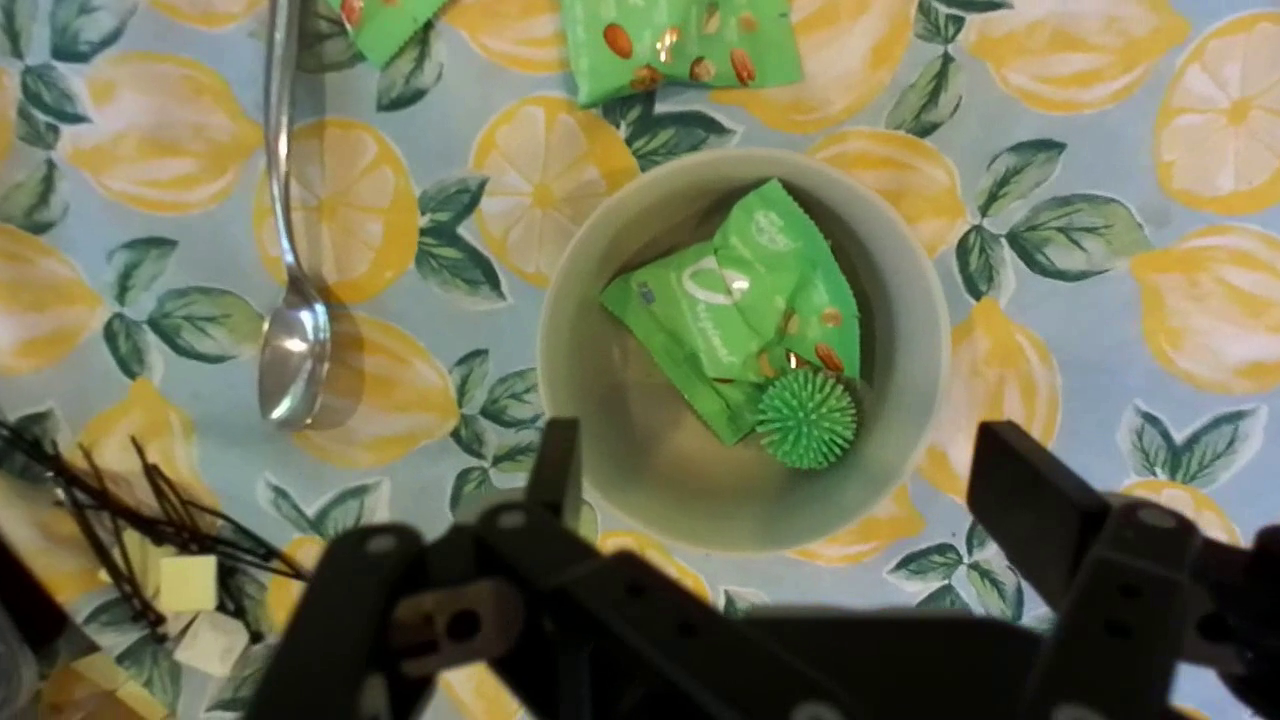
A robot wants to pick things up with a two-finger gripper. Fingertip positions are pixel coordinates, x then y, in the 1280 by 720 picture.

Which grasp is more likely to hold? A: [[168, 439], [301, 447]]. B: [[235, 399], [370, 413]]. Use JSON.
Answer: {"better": "B", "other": "misses"}

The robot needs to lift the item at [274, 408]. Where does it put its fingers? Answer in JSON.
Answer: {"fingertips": [[247, 347], [361, 351]]}

